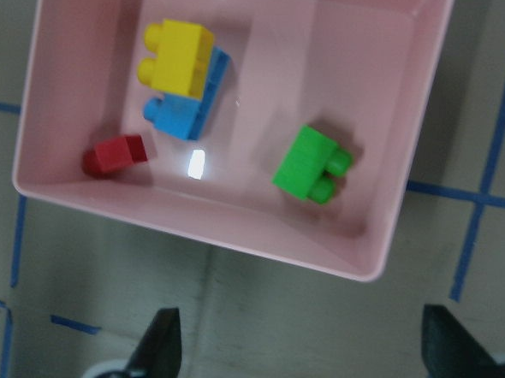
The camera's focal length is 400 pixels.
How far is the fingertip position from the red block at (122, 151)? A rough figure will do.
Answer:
30 cm.
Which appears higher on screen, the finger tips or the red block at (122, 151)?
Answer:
The red block at (122, 151).
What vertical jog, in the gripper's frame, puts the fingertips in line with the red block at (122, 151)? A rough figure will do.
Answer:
5 cm up.
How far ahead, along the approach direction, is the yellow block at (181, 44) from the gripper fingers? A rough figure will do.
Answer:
20 cm.
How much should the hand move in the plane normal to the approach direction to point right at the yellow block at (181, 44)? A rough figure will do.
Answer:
9 cm left and 15 cm up.
